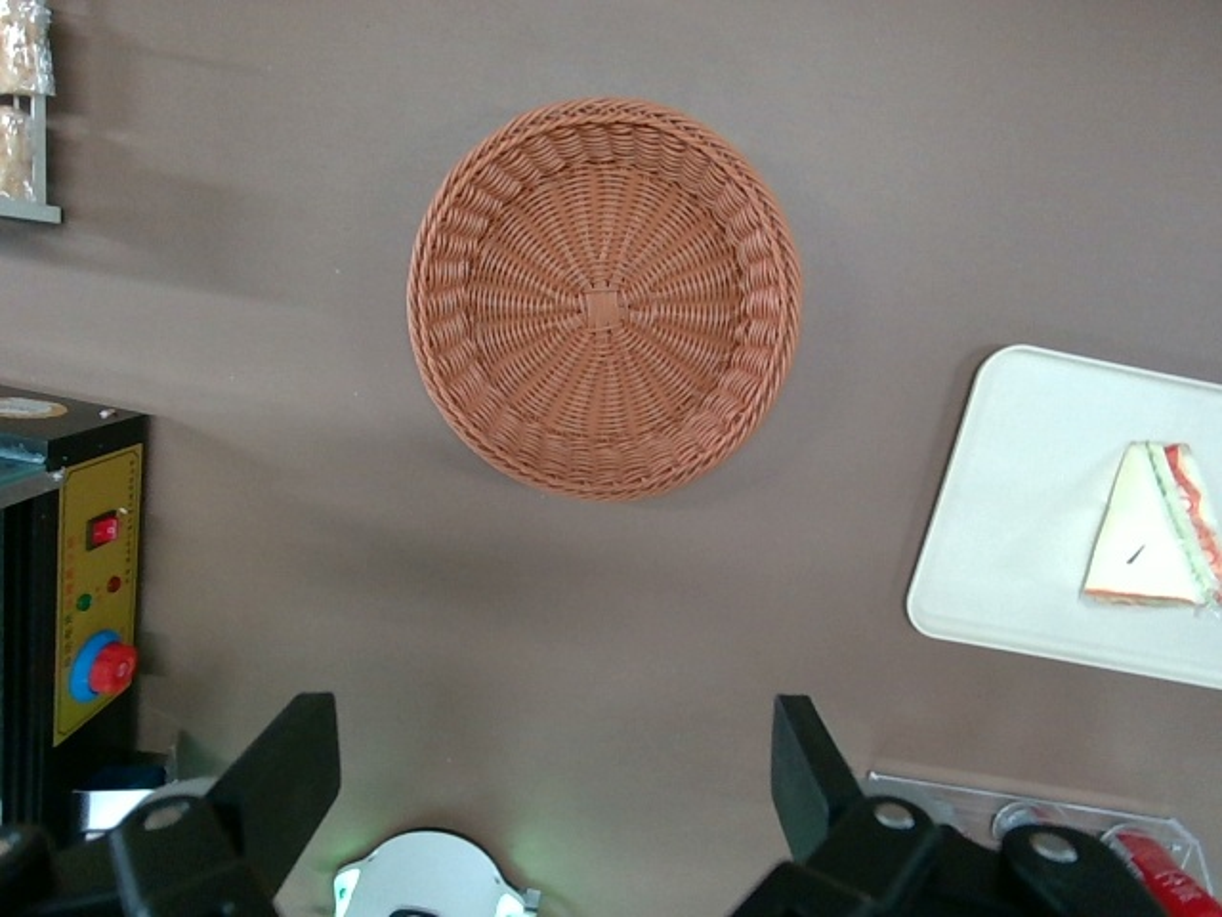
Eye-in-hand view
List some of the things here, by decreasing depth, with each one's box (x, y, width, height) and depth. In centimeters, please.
1. clear plastic container: [861, 772, 353, 122]; 71.3 cm
2. plastic wrapped food: [1083, 441, 139, 170]; 65.2 cm
3. white rectangular tray: [907, 346, 315, 342]; 63.0 cm
4. round wicker basket: [407, 99, 393, 402]; 59.1 cm
5. gray rack: [0, 94, 63, 130]; 54.8 cm
6. black and yellow machine: [0, 386, 147, 456]; 53.7 cm

